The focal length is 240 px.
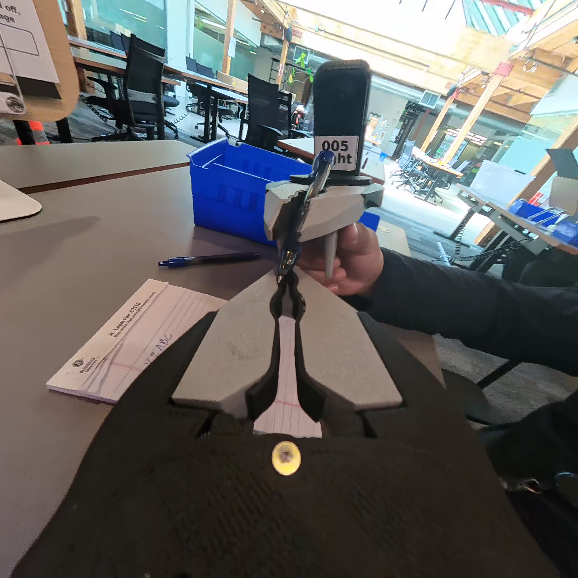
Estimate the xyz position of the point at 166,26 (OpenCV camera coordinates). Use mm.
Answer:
(-2353, -5052, 4675)

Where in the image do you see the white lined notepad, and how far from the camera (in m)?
(137, 337), 0.210 m

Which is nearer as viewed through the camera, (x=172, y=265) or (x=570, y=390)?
(x=172, y=265)

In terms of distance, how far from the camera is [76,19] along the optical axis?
3540 mm

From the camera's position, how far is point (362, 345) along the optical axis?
3.20 inches

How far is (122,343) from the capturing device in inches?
7.96

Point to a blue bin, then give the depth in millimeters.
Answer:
[237, 187], 340 millimeters

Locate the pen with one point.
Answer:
(312,191)

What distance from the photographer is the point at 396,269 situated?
29.8cm

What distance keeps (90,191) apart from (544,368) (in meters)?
2.634

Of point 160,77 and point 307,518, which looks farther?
point 160,77

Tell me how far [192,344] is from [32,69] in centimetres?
35.5

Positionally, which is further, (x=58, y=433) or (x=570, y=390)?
(x=570, y=390)

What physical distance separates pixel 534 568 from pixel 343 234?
0.631ft

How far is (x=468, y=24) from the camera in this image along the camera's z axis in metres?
4.456

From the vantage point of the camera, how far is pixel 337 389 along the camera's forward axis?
68 mm

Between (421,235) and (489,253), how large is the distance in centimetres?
138.6

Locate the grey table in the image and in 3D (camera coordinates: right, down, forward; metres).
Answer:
(94, 234), at (-0.243, -0.068, 0.302)

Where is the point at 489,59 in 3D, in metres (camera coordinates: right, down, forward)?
(3.817, -4.361, 4.613)

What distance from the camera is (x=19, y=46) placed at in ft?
0.739

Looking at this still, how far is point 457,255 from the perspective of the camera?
9.711 ft
